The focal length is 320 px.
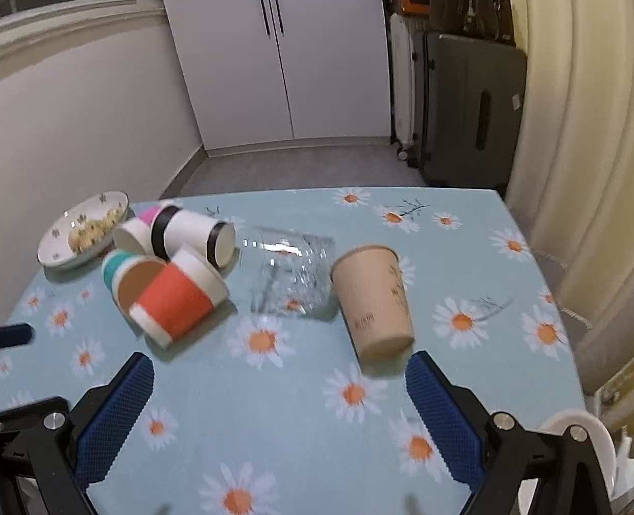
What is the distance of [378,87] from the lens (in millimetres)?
1327

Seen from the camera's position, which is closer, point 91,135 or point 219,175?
point 91,135

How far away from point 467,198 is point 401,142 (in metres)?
1.062

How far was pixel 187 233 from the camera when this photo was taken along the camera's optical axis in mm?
344

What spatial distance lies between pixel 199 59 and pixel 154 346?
1473mm

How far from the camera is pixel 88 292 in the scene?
0.362 m

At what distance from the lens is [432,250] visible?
368mm

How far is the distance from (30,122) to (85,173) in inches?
11.07

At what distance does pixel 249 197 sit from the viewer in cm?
48.5

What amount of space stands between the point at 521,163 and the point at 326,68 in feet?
3.077

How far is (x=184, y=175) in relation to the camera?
141.8 centimetres

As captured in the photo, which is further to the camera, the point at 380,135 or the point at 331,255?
the point at 380,135

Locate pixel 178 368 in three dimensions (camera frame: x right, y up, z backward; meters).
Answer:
(-0.136, -0.110, -0.276)

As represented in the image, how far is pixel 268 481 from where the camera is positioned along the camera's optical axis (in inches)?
7.75

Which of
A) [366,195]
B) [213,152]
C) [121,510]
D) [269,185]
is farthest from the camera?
[213,152]

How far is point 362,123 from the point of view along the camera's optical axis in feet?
4.828

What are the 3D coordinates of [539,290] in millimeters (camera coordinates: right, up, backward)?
(270, -35, -305)

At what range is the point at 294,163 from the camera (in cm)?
145.9

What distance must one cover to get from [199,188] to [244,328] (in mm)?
1248

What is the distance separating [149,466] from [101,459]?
0.208m

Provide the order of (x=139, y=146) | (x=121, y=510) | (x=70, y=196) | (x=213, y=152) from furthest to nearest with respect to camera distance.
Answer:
(x=213, y=152) > (x=139, y=146) > (x=70, y=196) > (x=121, y=510)

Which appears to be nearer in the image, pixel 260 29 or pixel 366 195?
pixel 366 195

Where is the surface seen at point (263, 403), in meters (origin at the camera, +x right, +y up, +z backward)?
(-0.044, -0.127, -0.248)
